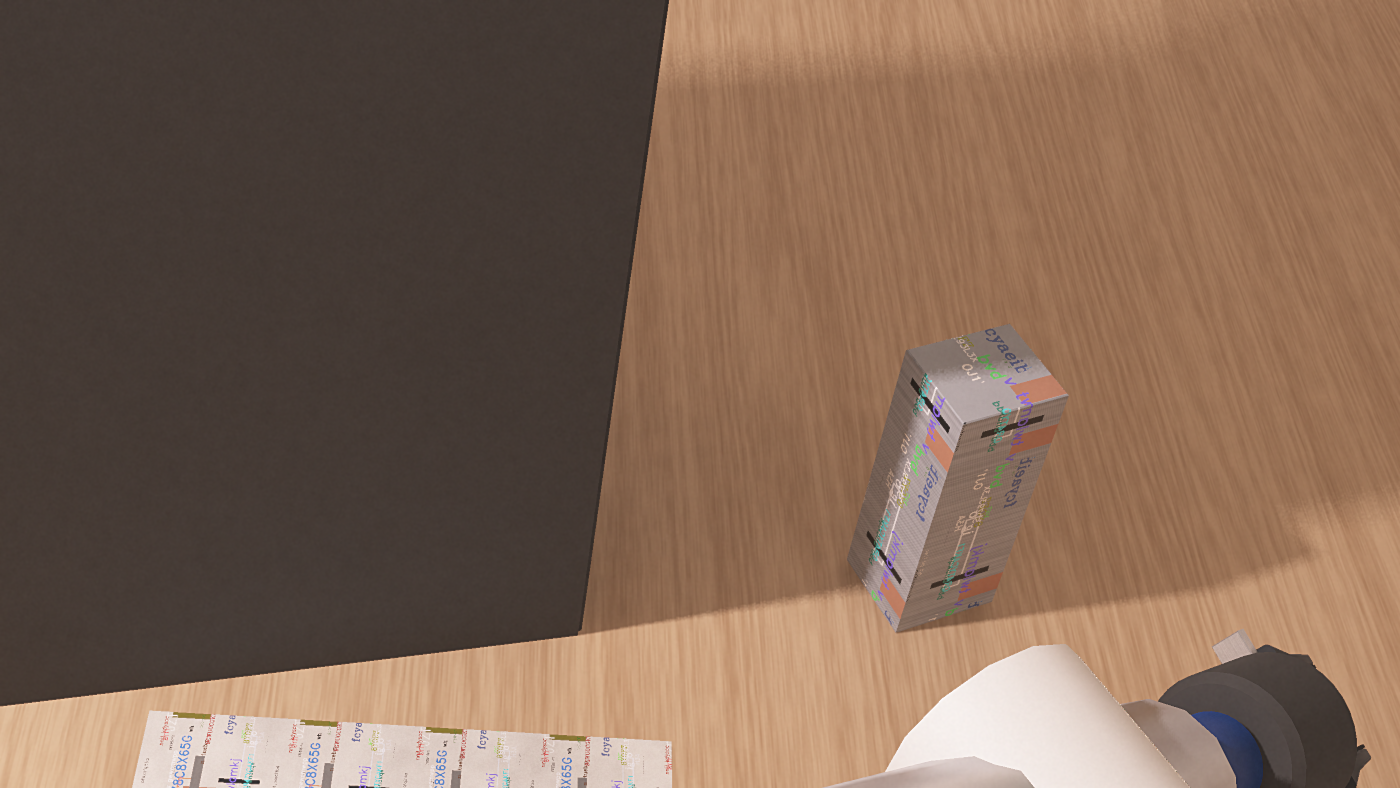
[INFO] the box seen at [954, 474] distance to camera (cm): 109.3
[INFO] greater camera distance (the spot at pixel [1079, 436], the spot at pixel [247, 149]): spot at pixel [1079, 436]
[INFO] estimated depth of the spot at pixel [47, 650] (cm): 104.6
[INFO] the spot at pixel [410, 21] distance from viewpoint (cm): 81.7
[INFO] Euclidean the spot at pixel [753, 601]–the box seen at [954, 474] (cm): 17.3
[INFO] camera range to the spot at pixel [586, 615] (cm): 117.0
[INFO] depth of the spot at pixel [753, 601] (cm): 119.5
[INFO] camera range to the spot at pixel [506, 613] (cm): 112.5
